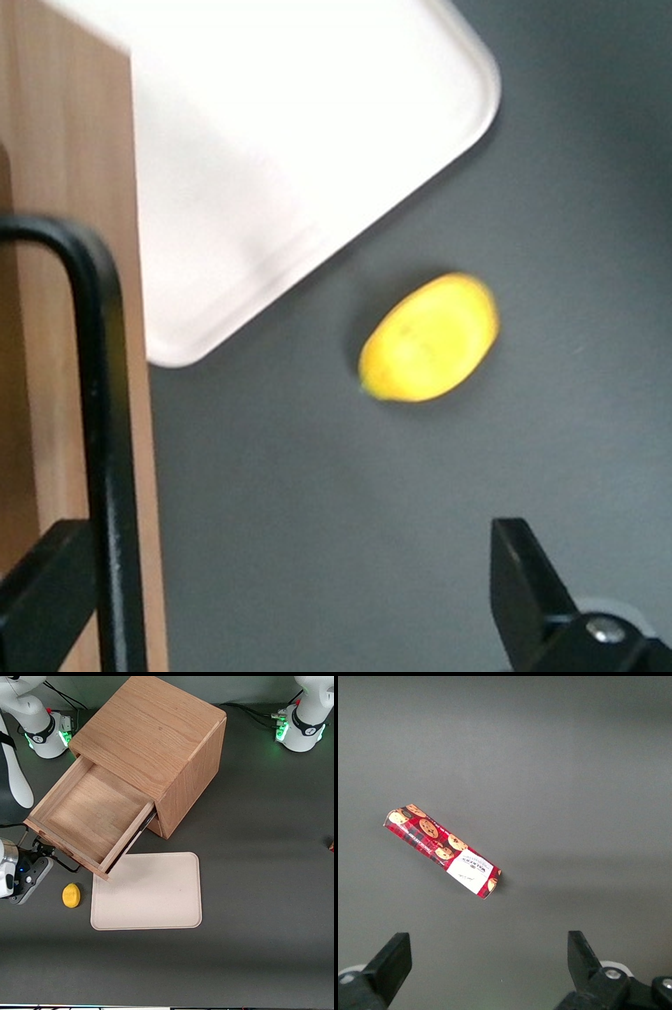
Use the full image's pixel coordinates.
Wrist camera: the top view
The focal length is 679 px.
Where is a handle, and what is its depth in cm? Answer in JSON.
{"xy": [101, 457], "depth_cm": 15.5}
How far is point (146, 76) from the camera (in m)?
0.411
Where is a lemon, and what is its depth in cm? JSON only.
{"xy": [426, 336], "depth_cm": 36.7}
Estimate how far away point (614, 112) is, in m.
0.380
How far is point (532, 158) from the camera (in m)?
0.388
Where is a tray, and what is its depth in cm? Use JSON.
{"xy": [267, 106], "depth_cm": 40.3}
